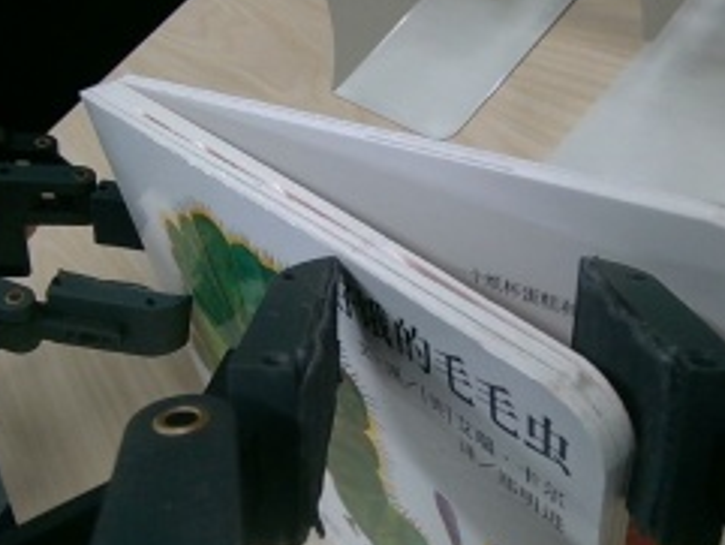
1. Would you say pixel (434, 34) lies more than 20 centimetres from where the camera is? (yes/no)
Yes
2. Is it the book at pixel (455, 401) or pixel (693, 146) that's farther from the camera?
Pixel (693, 146)
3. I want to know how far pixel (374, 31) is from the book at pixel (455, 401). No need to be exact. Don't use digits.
Twenty-nine centimetres
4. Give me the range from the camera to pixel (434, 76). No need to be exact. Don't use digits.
Thirty-one centimetres
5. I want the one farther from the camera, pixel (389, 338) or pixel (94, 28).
Pixel (94, 28)
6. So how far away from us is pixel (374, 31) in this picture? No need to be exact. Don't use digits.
Thirty-four centimetres
